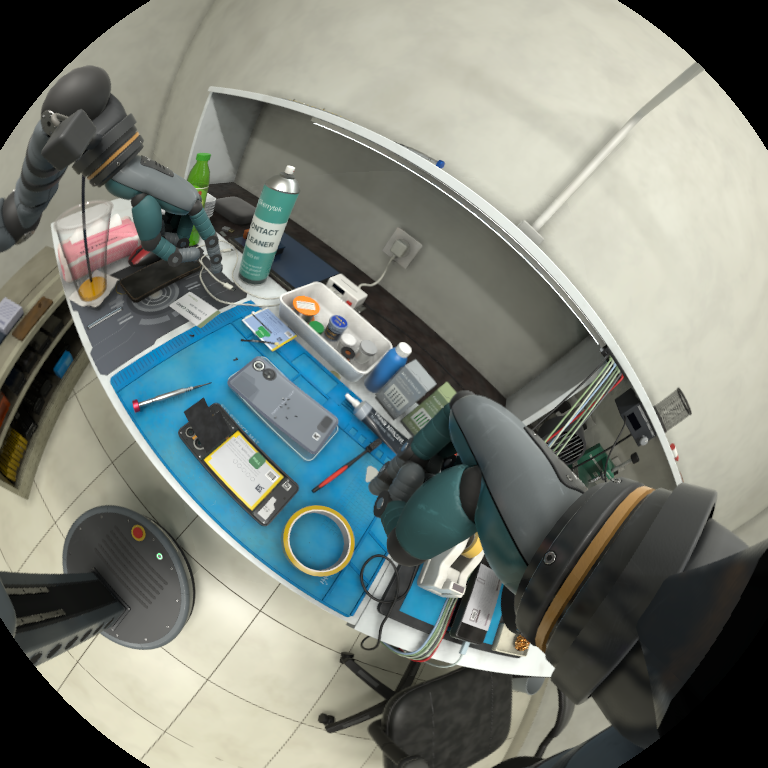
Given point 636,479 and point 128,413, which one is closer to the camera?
point 128,413

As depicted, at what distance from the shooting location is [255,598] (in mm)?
674

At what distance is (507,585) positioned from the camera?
0.06m

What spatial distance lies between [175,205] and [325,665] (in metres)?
1.31

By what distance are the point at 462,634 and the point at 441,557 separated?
133mm

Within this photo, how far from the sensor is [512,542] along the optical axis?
0.201 ft

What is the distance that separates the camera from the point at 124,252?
0.32 m

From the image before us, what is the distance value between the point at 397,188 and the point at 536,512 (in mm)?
729

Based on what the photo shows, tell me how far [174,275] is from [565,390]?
0.83m

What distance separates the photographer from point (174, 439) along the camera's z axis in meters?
0.26

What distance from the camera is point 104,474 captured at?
58.0 cm

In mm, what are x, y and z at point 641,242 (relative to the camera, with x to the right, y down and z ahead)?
(597, -328, 360)

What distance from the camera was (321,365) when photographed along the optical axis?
0.46 meters

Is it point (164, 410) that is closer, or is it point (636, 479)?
point (164, 410)

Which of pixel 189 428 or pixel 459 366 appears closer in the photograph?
pixel 189 428

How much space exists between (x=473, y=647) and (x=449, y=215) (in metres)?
0.88

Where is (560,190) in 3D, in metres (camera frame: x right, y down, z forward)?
(0.393, -0.431, 0.402)

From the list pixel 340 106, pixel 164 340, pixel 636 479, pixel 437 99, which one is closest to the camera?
pixel 164 340

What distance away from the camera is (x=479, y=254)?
1.896 ft

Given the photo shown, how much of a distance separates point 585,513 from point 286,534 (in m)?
0.30

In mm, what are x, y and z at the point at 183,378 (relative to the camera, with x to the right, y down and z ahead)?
(-283, -8, 309)

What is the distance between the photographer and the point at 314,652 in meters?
0.63

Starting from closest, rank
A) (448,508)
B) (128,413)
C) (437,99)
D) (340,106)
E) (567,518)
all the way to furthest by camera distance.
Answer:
(567,518)
(448,508)
(128,413)
(437,99)
(340,106)
